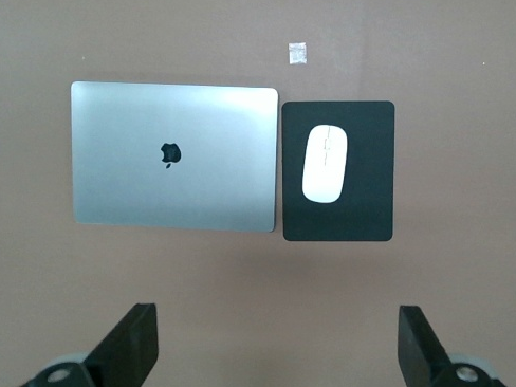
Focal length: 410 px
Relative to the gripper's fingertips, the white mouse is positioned 44 mm to the right, 50 mm up and 441 mm forward.
